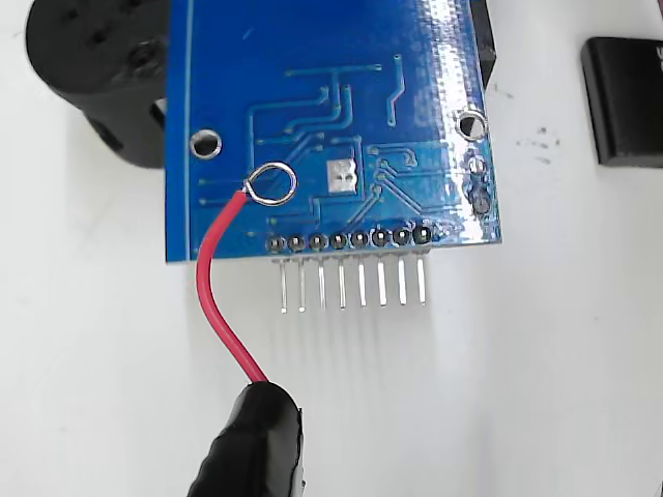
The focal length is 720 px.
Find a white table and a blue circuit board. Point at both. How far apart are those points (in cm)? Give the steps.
White table: at (519, 392), depth ≈ 24.8 cm
Blue circuit board: at (311, 63), depth ≈ 19.1 cm
Difference across the image ≈ 12.5 cm
Depth difference = 24.8 - 19.1 = 5.7 cm
Total distance = √(difference across the image² + depth difference²) = √(12.5² + 5.7²) = 13.7 cm
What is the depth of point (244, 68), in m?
0.191
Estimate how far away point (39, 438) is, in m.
0.250
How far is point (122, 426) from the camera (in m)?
0.251
